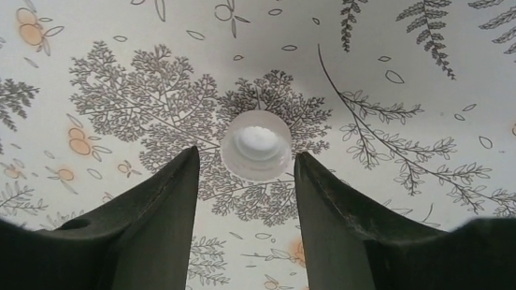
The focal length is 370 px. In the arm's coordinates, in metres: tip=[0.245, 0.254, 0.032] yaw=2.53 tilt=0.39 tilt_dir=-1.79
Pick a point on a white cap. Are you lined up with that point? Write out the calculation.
White cap: pixel (256, 145)
Where the gripper would land: (253, 133)
Gap right in the picture ≈ 0.002 m
Gap up in the picture ≈ -0.006 m
Picture right, in the arm's axes = (cos(yaw), sin(yaw)) = (cos(2.53), sin(2.53)) = (-0.819, 0.574)
Picture up, in the arm's axes = (-sin(yaw), cos(yaw)) = (-0.574, -0.819)
Move = gap right × picture right + gap up × picture up = 0.002 × (-0.819, 0.574) + (-0.006) × (-0.574, -0.819) = (0.002, 0.006) m
New position = tip + move = (0.245, 0.254) + (0.002, 0.006) = (0.247, 0.260) m
Length of the move = √(0.002² + 0.006²) = 0.006 m
Lined up (within 0.02 m)? 0.006 < 0.02, so yes
